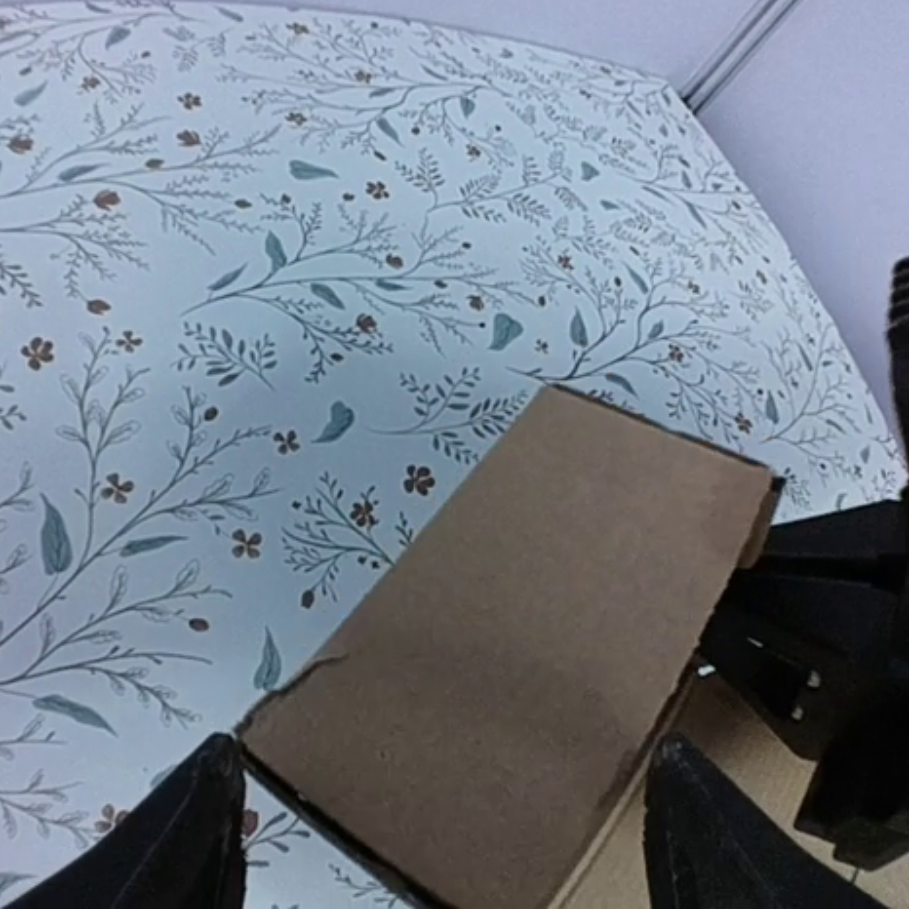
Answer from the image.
| finger-to-box at (465, 734) gap | 0.5 in |
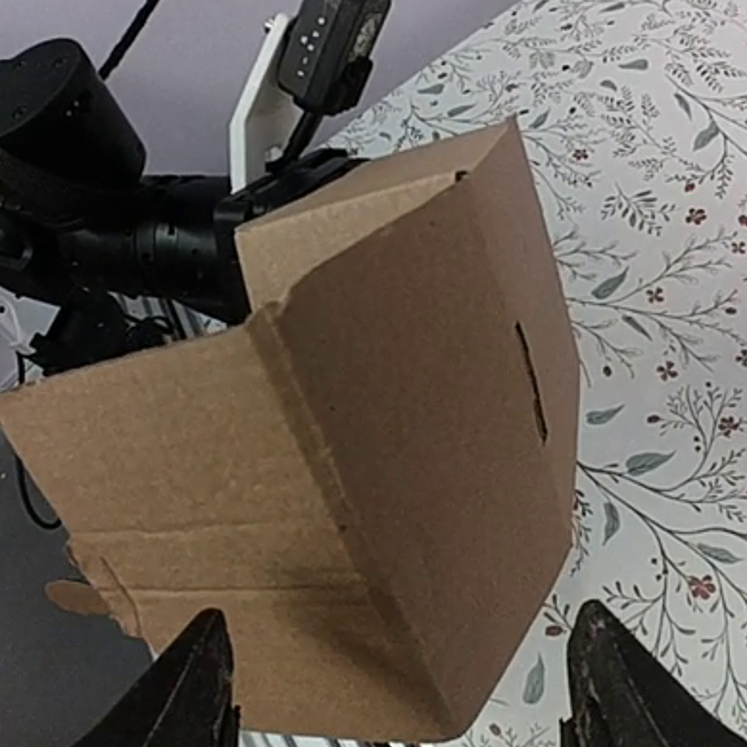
| finger-to-cardboard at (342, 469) gap | 1.1 in |
